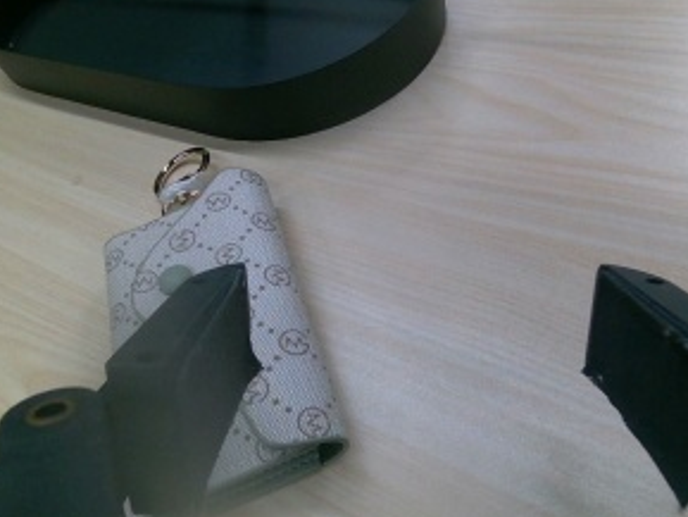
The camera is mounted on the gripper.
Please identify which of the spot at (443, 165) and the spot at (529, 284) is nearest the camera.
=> the spot at (529, 284)
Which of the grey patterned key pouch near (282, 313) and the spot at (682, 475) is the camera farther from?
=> the grey patterned key pouch near (282, 313)
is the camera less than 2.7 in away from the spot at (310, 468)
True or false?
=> false
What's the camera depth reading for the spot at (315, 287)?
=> 7.1 in
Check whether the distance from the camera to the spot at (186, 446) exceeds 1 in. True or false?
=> true
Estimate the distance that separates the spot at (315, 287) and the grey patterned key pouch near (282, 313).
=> 1.3 in
